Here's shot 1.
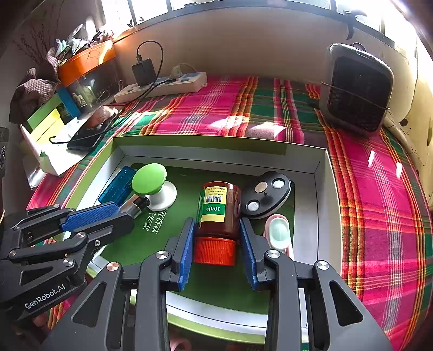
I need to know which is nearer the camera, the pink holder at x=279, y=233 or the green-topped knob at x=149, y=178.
the pink holder

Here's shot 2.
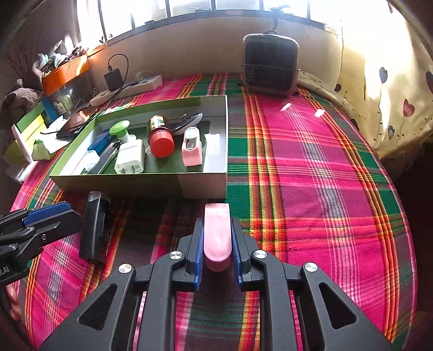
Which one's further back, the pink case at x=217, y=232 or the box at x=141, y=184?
the box

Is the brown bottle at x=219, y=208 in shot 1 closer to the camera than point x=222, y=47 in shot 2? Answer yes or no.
yes

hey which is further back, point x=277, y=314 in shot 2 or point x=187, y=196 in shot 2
point x=187, y=196 in shot 2

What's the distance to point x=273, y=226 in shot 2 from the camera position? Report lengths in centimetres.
12.8 cm

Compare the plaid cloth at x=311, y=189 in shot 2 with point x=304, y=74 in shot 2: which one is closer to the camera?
the plaid cloth at x=311, y=189 in shot 2

